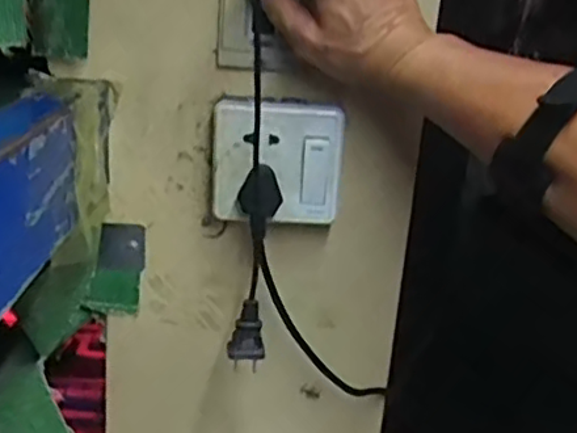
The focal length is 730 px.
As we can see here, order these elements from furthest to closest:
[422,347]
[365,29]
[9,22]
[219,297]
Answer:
1. [422,347]
2. [219,297]
3. [9,22]
4. [365,29]

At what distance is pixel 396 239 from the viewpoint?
0.559 metres

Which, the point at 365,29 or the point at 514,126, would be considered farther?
the point at 365,29

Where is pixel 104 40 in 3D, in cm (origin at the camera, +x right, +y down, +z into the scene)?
(-12.9, -12.3, 51.1)

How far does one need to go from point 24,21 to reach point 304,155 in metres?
0.217

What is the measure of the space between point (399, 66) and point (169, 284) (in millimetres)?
254

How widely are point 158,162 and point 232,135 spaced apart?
0.069 meters

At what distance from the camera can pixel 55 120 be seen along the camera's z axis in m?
0.404

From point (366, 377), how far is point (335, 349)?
1.40 inches

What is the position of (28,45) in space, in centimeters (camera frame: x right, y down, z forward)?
(-18.3, -12.0, 51.5)

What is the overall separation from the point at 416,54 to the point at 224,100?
140 millimetres

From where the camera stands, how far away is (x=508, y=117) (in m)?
0.381

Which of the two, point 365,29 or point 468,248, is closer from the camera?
point 365,29

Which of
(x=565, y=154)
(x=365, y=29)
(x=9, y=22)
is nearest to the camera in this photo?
(x=565, y=154)

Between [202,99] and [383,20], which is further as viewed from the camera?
[202,99]

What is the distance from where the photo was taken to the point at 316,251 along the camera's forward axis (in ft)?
1.836

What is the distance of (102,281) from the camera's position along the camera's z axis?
56.5cm

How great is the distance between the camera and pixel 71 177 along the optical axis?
43.7 cm

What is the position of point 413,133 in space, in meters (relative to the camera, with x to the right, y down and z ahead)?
(0.091, -0.061, 0.531)

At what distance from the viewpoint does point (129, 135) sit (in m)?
0.533

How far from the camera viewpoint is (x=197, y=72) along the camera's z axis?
519 mm

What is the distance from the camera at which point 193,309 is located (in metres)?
0.580

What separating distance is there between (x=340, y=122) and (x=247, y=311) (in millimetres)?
143
